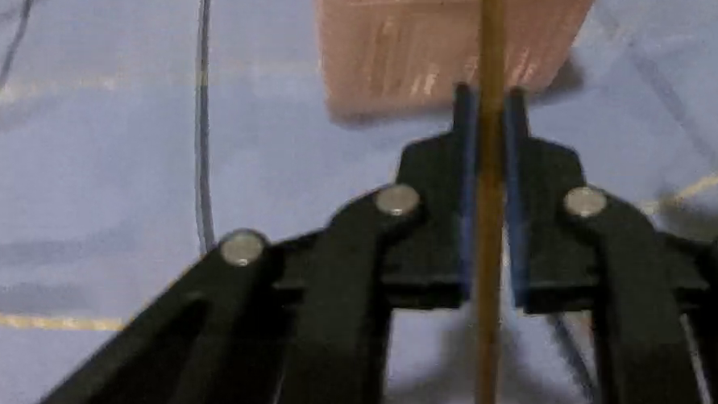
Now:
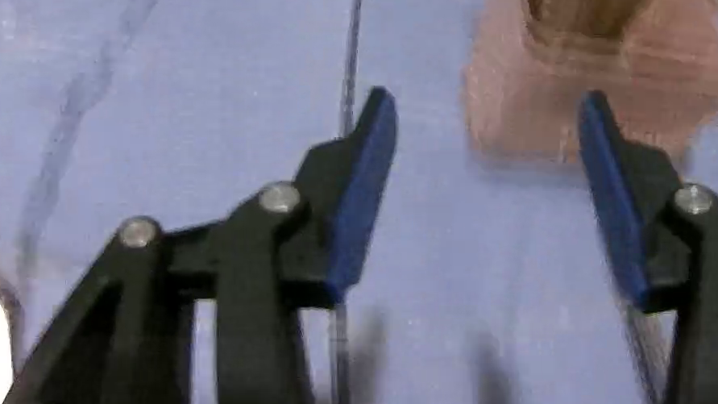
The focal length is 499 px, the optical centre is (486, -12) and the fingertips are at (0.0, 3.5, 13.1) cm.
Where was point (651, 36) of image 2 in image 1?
out of view
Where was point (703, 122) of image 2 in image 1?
[583, 30]
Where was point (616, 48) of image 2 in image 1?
out of view
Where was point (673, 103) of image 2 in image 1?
[542, 17]
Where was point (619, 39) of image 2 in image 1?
out of view
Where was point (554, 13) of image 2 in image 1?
out of view
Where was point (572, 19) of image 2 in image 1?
out of view
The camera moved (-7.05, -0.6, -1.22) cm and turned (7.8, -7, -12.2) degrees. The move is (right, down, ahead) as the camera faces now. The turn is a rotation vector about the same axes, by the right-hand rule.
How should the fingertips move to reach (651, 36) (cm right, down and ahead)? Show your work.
In image 1: out of view, so can't triangulate
Depth ≈ 36.2 cm
Right of the camera ≈ 12.5 cm
Down from the camera ≈ 3.6 cm
From the fingertips = (right, down, depth) − fingertips = (12.5, 3.6, 36.2) − (0.0, 3.5, 13.1) = (12.5, 0.1, 23.1) cm
Would the fingertips close on that exact spot? no
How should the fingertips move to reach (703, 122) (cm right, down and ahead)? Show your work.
In image 1: (583, 30)
Lens distortion: too large to triangulate
Depth ≈ 30.6 cm
Right of the camera ≈ 14.7 cm
Down from the camera ≈ 9.1 cm
From the fingertips = (right, down, depth) − fingertips = (14.7, 9.1, 30.6) − (0.0, 3.5, 13.1) = (14.7, 5.6, 17.5) cm
Would the fingertips close on that exact spot? no
